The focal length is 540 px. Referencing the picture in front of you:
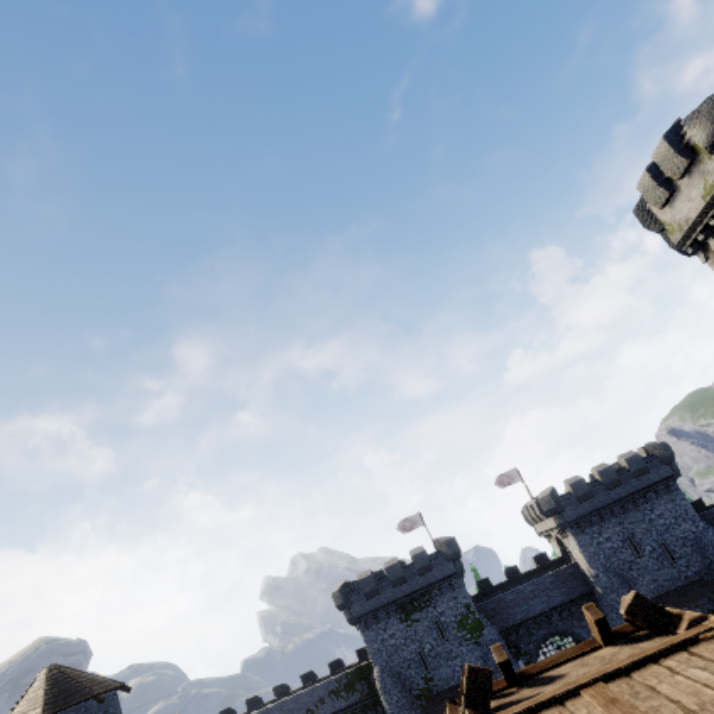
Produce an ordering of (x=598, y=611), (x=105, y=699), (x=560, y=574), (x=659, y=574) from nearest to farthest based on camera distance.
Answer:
(x=598, y=611)
(x=105, y=699)
(x=659, y=574)
(x=560, y=574)

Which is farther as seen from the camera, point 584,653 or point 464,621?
point 464,621

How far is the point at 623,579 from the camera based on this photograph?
4367 centimetres

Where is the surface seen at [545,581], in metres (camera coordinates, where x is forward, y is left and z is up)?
(46.96, -16.51, -20.14)

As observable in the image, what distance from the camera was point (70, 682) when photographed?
24.4 meters

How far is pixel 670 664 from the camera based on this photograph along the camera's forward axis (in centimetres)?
496

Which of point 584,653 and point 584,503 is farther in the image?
point 584,503

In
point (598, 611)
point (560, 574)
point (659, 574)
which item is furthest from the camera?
point (560, 574)

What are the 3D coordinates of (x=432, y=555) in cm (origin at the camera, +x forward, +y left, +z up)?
(4600, -642, -1762)

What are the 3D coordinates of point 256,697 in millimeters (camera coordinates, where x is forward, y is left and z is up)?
(49756, 9983, -33762)

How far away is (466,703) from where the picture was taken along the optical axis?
579 cm

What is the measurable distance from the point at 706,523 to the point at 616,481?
25.3 feet

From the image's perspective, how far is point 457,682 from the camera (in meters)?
42.4

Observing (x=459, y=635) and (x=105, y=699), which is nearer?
(x=105, y=699)

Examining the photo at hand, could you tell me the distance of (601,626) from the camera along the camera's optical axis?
622 cm

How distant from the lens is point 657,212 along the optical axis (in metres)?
29.9

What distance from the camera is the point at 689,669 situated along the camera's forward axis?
4.65m

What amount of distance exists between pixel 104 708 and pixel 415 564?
27334 mm

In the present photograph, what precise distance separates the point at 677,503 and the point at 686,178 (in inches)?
1179

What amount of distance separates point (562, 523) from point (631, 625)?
4324 centimetres

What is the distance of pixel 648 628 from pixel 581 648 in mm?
927

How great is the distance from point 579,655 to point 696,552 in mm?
46654

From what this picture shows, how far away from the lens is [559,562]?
166 feet
